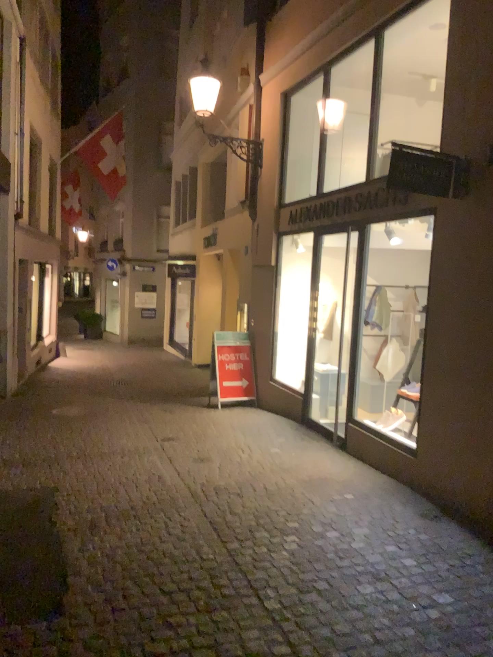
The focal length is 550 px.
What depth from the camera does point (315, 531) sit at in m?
3.90

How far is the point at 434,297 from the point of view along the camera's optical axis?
4.57 meters

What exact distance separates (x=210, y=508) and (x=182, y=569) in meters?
1.04

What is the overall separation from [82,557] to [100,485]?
1.33m

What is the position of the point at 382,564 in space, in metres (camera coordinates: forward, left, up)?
(3.39, -0.85, -1.50)

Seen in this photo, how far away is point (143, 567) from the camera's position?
327 cm

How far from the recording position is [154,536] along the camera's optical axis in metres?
3.71

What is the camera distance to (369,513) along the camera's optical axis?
14.0 ft

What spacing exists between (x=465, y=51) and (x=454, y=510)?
358 cm

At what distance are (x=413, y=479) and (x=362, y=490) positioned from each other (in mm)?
465

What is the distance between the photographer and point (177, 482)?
4.86 metres

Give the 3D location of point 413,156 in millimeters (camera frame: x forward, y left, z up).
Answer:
(4262, -1301, 1277)

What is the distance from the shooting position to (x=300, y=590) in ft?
10.1

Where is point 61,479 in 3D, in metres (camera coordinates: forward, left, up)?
(4.71, 1.57, -1.36)

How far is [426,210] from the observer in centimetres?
477

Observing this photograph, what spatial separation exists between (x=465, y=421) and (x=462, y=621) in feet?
5.83

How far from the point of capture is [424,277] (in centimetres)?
474
